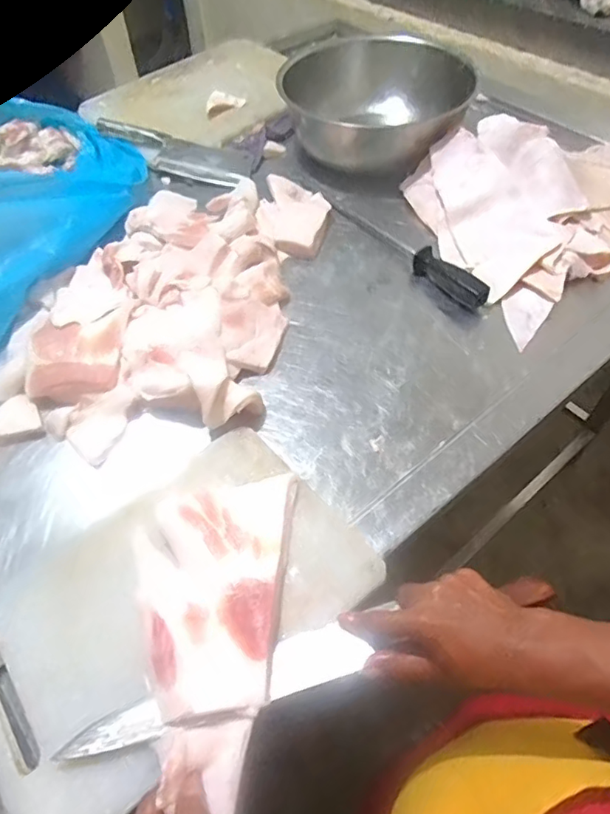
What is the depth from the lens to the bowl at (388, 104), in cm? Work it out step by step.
Edge pixels: (275, 83), (477, 83)
Physical size across the view: about 35.5 cm
Apparent size = 477 - 275 = 202 px
Focal length: about 540 px
Distance from the camera = focal length * physical size / apparent size = 540 * 35.5 / 202 = 94.9 cm
